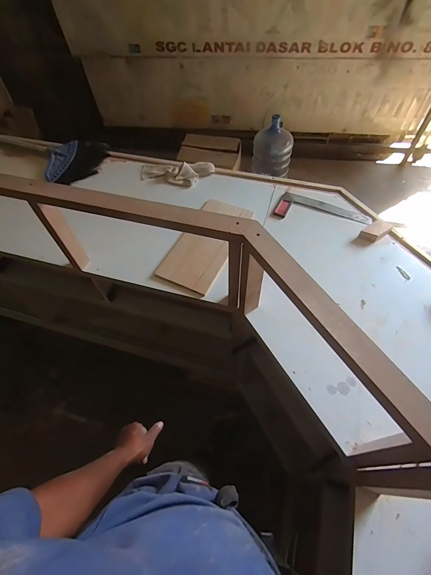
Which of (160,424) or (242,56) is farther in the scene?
(242,56)

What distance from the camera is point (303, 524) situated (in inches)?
42.03

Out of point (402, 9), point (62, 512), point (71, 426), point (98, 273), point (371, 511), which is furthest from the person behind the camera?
point (402, 9)

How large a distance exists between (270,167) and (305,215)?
138.8cm

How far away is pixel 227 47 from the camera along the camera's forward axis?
2.119m

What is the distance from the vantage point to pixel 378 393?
0.413 meters

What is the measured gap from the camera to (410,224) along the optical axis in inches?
86.55

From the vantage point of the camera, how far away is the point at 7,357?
1.805 metres

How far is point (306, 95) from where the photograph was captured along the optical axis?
227.0 cm

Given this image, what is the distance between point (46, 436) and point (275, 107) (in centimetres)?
267.6

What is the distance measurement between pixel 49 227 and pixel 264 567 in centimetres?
82.2

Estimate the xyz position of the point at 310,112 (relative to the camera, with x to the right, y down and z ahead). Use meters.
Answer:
(0.766, -1.410, 2.354)

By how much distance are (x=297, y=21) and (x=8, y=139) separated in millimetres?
1931

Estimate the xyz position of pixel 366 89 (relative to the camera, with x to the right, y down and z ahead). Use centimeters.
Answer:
(114.5, -150.3, 222.5)

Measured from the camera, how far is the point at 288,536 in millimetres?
1069

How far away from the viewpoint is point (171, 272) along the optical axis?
0.887 meters

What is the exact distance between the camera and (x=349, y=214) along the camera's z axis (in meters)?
1.011

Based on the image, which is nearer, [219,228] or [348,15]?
[219,228]

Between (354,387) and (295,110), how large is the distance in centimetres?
236.7

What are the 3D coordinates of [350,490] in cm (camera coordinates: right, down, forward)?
(27.9, 42.1, 60.7)

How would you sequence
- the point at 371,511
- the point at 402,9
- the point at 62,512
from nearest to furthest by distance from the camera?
the point at 62,512 → the point at 371,511 → the point at 402,9

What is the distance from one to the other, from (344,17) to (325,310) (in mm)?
2377

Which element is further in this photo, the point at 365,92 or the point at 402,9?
the point at 365,92
